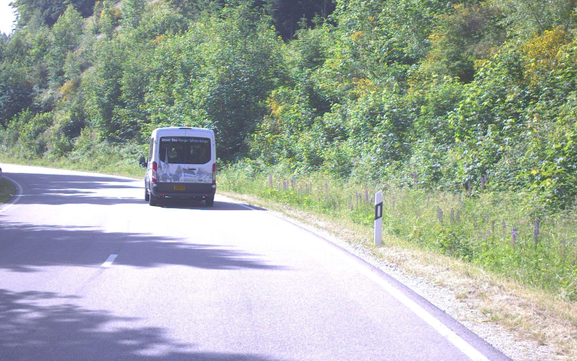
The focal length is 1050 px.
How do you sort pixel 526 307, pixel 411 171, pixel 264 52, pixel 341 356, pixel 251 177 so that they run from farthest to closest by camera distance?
1. pixel 264 52
2. pixel 251 177
3. pixel 411 171
4. pixel 526 307
5. pixel 341 356

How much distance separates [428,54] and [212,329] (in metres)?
35.0

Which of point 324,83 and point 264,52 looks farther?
point 264,52

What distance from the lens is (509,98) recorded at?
27530mm

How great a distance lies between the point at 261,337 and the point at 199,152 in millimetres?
22345

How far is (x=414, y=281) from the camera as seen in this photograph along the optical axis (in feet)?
44.1

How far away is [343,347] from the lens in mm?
8725

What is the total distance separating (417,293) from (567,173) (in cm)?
943

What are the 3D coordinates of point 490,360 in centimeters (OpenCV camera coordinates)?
(159, 140, 824)

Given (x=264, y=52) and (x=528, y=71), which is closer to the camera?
(x=528, y=71)

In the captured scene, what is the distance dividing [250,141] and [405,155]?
26.8 m

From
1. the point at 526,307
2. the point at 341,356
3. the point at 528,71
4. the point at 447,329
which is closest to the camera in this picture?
the point at 341,356

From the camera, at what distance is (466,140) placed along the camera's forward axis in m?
28.4

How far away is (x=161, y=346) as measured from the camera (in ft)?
28.8

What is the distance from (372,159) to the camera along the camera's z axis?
38194 mm

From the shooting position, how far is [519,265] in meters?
15.3

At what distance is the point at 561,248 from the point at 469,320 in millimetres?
6698

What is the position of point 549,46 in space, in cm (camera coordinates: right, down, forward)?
(745, -379, 2986)

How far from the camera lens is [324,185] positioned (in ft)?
119

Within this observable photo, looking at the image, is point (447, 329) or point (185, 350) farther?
point (447, 329)

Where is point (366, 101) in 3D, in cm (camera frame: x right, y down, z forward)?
(317, -315, 4238)

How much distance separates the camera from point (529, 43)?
3148 cm

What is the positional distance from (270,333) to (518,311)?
8.66ft
